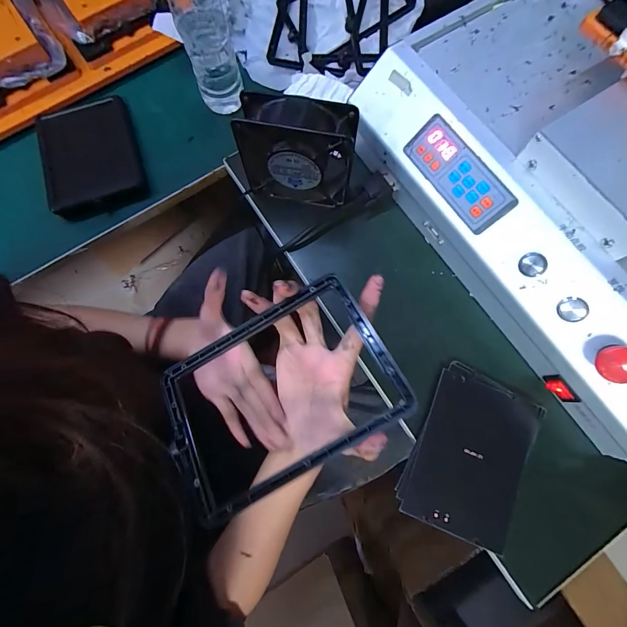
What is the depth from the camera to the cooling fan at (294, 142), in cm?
36.4
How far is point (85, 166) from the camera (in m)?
0.43
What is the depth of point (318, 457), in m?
0.23
